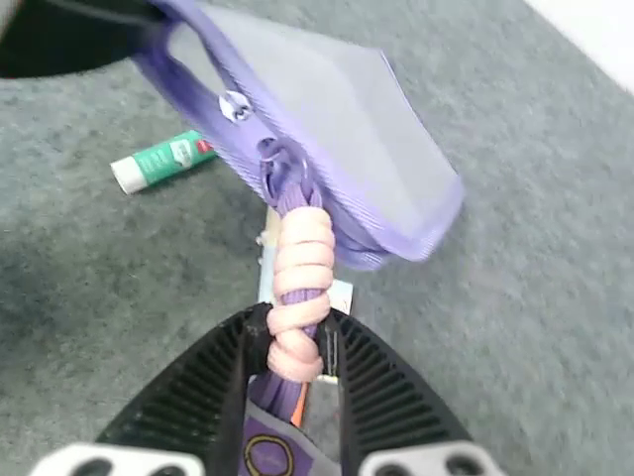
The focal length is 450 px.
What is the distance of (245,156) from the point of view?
149 millimetres

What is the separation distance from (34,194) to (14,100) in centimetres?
6.6

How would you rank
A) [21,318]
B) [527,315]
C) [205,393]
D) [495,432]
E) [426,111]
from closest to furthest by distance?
[205,393]
[21,318]
[495,432]
[527,315]
[426,111]

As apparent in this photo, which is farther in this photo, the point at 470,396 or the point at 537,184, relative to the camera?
the point at 537,184

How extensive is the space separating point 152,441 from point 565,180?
1.210 ft

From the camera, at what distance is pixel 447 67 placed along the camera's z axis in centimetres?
37.4

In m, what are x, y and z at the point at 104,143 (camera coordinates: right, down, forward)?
(-0.139, -0.059, 0.280)

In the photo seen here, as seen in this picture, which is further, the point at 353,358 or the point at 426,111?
the point at 426,111

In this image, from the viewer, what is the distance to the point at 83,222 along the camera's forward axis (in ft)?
0.854

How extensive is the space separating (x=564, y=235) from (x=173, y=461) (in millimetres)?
340

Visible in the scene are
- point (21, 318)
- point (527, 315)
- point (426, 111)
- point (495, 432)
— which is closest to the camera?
point (21, 318)

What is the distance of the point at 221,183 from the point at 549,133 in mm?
274

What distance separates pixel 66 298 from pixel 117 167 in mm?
79

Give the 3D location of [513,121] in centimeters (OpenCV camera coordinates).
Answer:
(15.4, -9.7, 37.0)

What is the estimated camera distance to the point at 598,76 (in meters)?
0.418

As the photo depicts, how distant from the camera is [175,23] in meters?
0.162

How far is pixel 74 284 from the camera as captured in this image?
0.815 ft

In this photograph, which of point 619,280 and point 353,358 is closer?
point 353,358

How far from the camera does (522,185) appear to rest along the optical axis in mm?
348

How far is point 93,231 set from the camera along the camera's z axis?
0.260m

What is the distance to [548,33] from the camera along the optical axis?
422mm

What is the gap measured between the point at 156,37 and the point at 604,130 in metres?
0.382

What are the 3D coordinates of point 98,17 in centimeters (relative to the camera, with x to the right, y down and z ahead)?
(-7.8, -7.6, 15.3)
